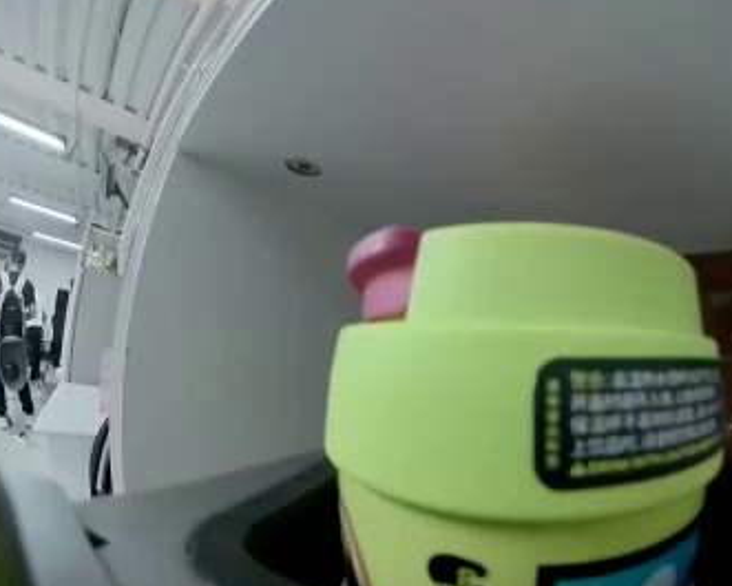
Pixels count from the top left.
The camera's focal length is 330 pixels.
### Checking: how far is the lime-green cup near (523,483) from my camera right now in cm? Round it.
Roughly 5 cm.

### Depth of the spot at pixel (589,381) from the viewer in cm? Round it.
Somewhere near 5 cm.

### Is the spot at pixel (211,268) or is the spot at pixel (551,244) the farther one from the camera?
The spot at pixel (211,268) is the more distant one.

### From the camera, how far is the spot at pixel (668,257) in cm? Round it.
6 cm or so.

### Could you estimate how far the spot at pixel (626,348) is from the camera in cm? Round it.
Estimated at 5 cm.

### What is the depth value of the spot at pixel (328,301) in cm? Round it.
Somewhere near 20 cm.

